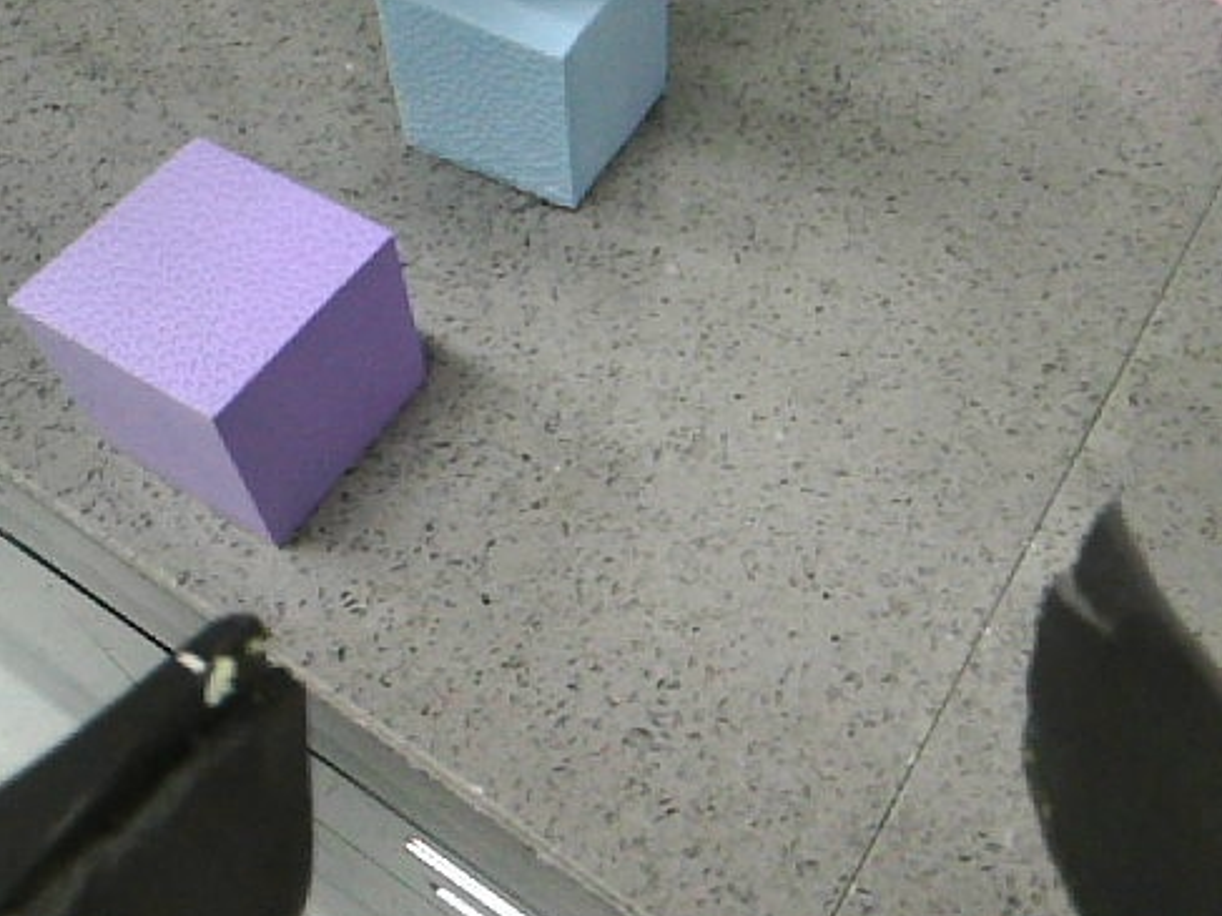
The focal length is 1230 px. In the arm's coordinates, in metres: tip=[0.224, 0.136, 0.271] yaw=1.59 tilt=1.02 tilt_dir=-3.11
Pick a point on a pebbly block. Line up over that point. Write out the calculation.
Pebbly block: pixel (525, 28)
Where the gripper would land: below the picture
Gap right in the picture ≈ -0.034 m
Gap up in the picture ≈ 0.222 m
Picture right, in the arm's axes = (cos(yaw), sin(yaw)) = (cos(1.59), sin(1.59)) = (-0.019, 1.000)
Picture up, in the arm's axes = (-sin(yaw), cos(yaw)) = (-1.000, -0.019)
Move = gap right × picture right + gap up × picture up = -0.034 × (-0.019, 1.000) + 0.222 × (-1.000, -0.019) = (-0.221, -0.038) m
Goal = tip + move = (0.224, 0.136) + (-0.221, -0.038) = (0.003, 0.098) m
Length of the move = √((-0.221)² + (-0.038)²) = 0.224 m
Lined up before moving (within 0.02 m)? 0.224 ≥ 0.02, so no
